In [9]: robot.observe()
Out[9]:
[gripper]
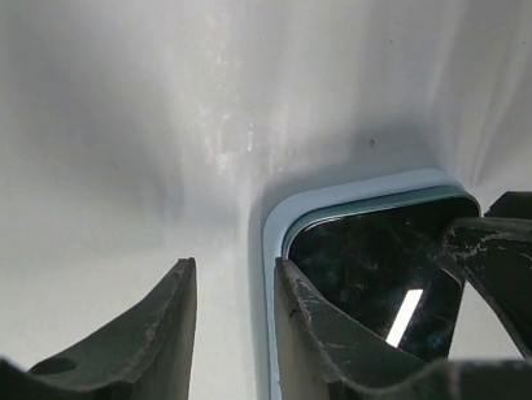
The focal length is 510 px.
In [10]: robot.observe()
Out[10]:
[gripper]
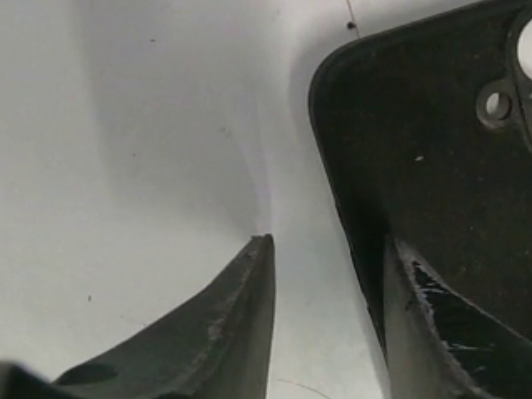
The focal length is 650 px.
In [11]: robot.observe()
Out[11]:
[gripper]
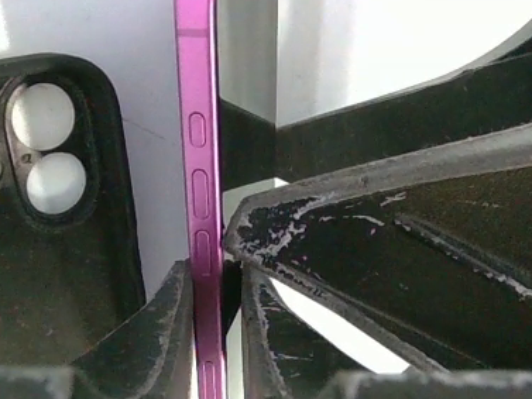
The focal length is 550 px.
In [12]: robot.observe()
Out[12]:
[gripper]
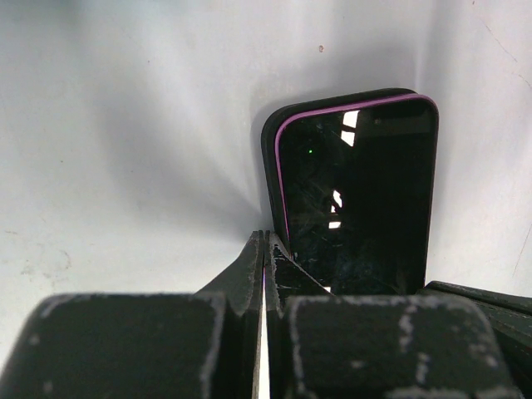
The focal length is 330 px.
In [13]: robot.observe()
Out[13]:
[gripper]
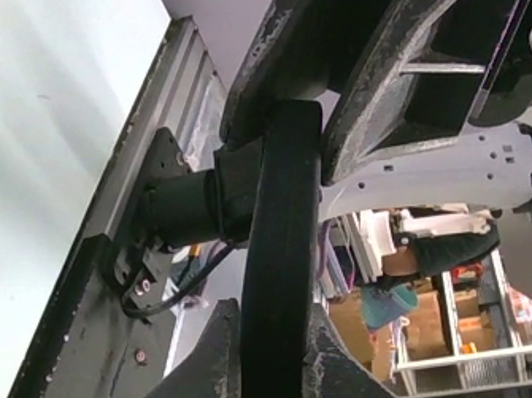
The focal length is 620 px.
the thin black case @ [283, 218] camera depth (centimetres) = 11.7
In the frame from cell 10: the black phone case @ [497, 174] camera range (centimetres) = 14.6
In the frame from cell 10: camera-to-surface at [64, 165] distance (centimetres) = 15.0
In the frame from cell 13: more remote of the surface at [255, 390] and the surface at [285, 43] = surface at [285, 43]
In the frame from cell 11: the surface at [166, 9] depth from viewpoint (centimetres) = 14.9
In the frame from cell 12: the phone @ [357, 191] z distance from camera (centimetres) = 14.9
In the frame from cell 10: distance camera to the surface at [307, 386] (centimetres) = 16.9
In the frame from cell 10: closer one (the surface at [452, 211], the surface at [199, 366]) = surface at [199, 366]
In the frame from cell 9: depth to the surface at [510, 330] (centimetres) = 15.3
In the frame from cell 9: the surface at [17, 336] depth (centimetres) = 15.0
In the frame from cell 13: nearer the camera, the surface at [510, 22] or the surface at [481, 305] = surface at [510, 22]
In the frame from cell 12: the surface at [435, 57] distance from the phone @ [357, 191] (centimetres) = 7.6
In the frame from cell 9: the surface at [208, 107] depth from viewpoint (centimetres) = 14.4
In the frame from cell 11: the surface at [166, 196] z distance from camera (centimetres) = 16.6
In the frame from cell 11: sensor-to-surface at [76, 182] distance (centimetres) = 14.3
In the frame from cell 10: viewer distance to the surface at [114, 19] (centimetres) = 14.1
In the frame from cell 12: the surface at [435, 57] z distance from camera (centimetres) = 15.4
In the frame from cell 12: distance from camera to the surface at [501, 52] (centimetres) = 16.5
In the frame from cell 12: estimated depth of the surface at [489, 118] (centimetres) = 17.7
